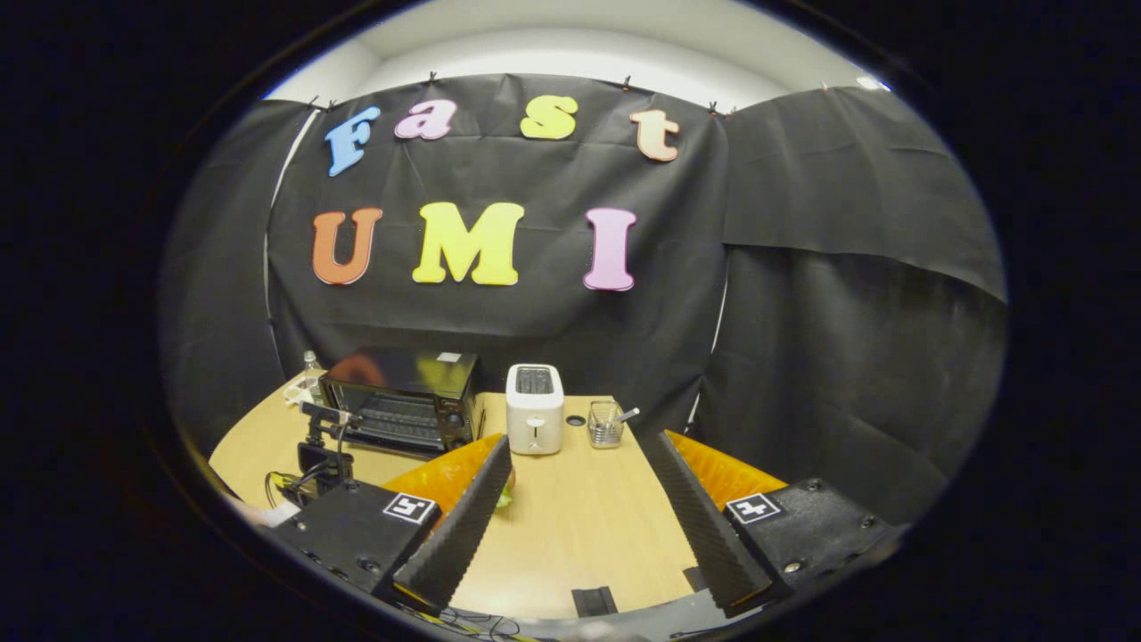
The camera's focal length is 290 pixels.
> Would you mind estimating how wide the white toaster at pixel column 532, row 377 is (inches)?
4.6
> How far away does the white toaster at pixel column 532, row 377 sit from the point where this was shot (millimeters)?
670
